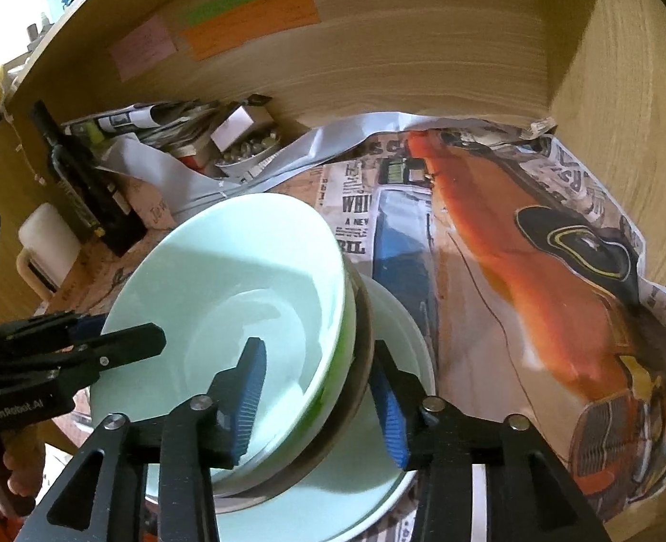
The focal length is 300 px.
1. Where along the depth axis is the dark bottle seen at [77, 179], counting from the camera?
A. 10.6 inches
B. 23.5 inches
C. 15.8 inches
A
2. In this image, which is closer: the plates seen at [360, 461] or the wooden back wall seen at [368, 64]?
A. the wooden back wall
B. the plates
B
3. Is the bowls seen at [234, 294] or is pixel [392, 522] the farther one from the camera?
A. pixel [392, 522]
B. the bowls seen at [234, 294]
B
4. Looking at this photo, what's the depth of pixel [113, 63]?
A. 5.6 inches
B. 8.4 inches
C. 12.7 inches
D. 3.8 inches
C
5. For pixel [447, 314] and pixel [405, 449], how much farther from the camera is the first?
A. 4.7 inches
B. 1.2 inches
C. 2.4 inches
A
6. How much distance lies between the bowls seen at [234, 294] and the wooden back wall seen at [368, 64], point to point?
A. 13.7 inches
B. 6.8 inches
A
